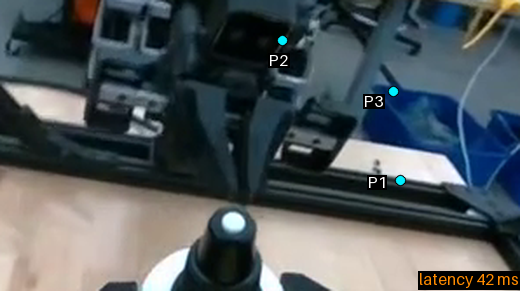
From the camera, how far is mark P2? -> Approx. 0.37m.
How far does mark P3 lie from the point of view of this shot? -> Approx. 2.76m.
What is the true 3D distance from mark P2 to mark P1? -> Approx. 0.37m.
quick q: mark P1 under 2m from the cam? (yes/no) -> Yes.
